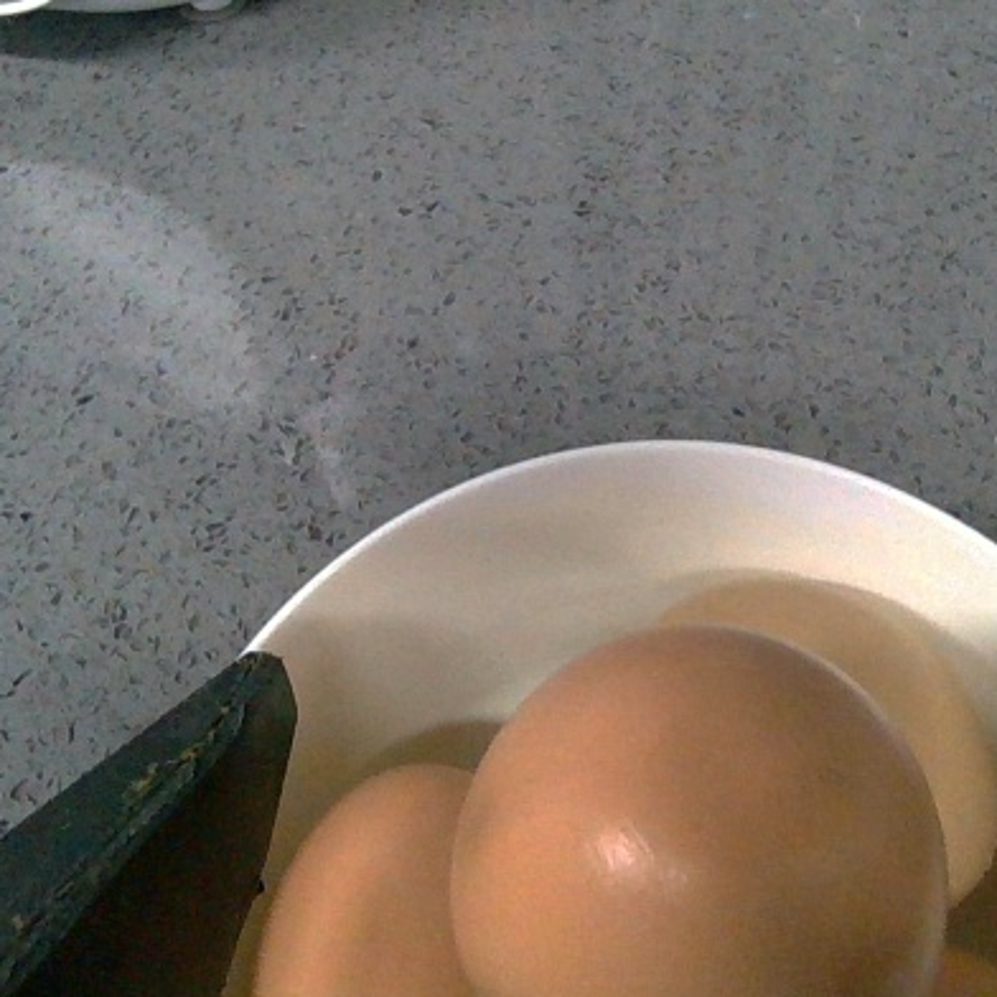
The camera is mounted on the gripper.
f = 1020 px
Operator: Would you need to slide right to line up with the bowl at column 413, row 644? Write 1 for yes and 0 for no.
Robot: 0
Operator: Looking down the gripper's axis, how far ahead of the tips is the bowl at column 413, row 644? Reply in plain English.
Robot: It's 27 millimeters.
